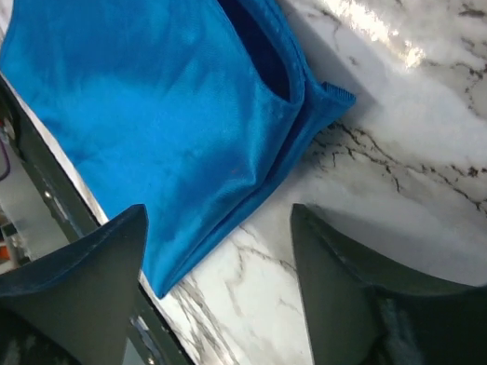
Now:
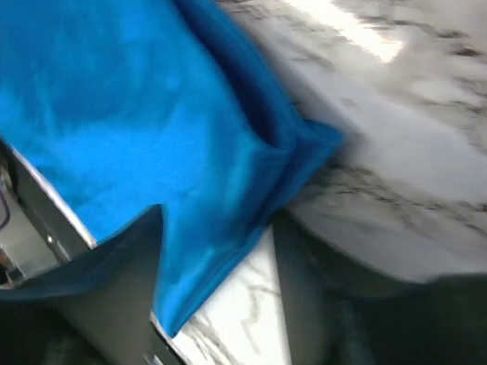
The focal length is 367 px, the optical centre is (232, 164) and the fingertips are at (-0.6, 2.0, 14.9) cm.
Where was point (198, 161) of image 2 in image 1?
[207, 119]
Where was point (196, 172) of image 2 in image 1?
[203, 131]
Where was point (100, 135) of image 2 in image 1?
[110, 89]
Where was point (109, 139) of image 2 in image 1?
[119, 93]
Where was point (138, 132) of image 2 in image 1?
[147, 88]
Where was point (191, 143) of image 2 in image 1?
[201, 101]
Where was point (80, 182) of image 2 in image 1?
[84, 137]
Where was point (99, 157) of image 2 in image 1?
[104, 110]
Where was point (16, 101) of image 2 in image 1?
[27, 51]
